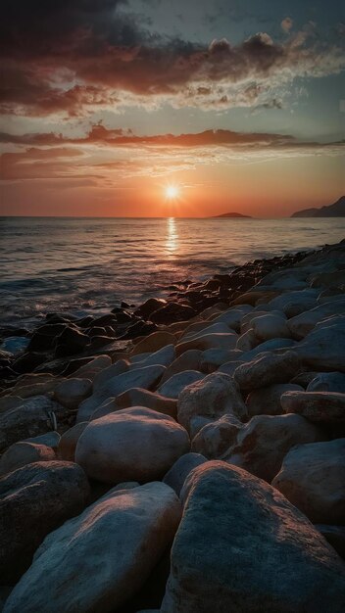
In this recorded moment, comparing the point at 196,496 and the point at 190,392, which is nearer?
the point at 196,496

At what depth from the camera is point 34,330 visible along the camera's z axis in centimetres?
1093

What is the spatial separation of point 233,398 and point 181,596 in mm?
1840

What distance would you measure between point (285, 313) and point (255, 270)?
14396 mm

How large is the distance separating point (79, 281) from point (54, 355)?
11.2 m

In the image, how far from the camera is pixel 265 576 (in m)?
1.38

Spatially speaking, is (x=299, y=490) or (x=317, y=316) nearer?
(x=299, y=490)

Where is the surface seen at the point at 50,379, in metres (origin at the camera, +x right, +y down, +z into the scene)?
(-1.88, 1.12, 6.86)

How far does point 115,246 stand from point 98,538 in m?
41.1

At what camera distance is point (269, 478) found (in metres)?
2.38

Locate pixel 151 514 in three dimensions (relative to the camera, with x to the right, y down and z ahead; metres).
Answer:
(-0.09, 0.88, 1.89)

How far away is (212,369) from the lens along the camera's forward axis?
14.5 ft

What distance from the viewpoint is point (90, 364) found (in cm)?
655

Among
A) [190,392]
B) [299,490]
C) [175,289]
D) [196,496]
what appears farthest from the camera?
[175,289]

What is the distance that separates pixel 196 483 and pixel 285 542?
0.39 metres

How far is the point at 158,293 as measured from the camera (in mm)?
16859

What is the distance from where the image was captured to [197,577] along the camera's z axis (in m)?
1.39

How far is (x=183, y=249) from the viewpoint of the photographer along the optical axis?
124ft

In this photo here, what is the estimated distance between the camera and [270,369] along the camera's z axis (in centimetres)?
319

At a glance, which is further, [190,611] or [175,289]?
[175,289]

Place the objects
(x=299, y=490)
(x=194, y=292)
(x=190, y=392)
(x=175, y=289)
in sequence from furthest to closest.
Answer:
(x=175, y=289)
(x=194, y=292)
(x=190, y=392)
(x=299, y=490)

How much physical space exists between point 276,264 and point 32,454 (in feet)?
65.1

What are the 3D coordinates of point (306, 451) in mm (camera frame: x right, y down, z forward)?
(648, 705, 2158)
